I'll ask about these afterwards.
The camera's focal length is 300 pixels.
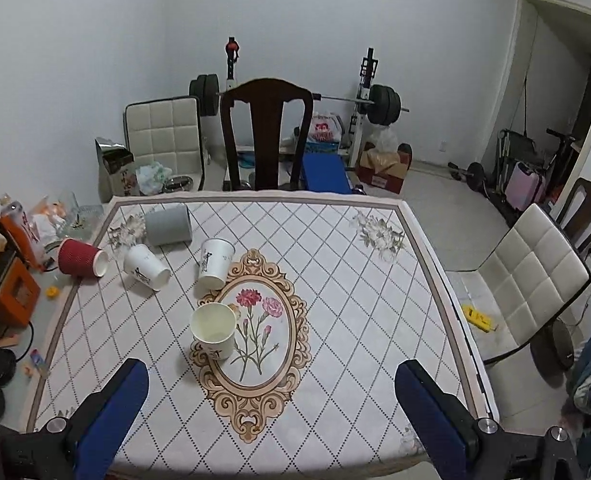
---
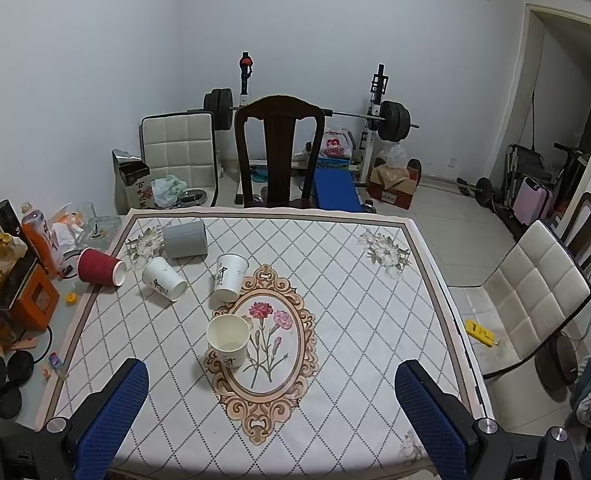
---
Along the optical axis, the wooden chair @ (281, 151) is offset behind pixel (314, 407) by 93 centimetres.
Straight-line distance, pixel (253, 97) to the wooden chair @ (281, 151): 115 centimetres.
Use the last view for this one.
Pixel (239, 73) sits 207 centimetres from the camera.
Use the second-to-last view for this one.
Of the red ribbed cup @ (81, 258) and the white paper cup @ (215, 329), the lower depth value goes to the white paper cup.
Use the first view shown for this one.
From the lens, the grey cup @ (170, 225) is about 62 centimetres away.
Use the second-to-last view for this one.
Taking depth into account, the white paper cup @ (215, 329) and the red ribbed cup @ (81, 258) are 36 centimetres apart.
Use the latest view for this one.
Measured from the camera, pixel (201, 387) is 46 centimetres away.
